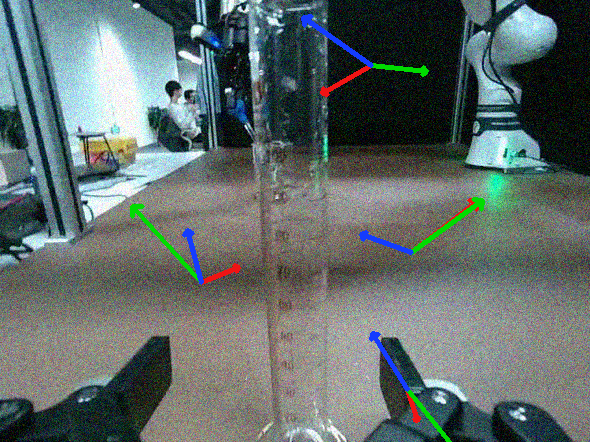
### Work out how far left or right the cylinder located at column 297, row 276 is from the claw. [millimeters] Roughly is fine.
9 mm to the right.

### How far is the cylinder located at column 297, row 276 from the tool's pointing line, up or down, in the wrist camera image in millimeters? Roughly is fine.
The cylinder located at column 297, row 276 is 29 mm up.

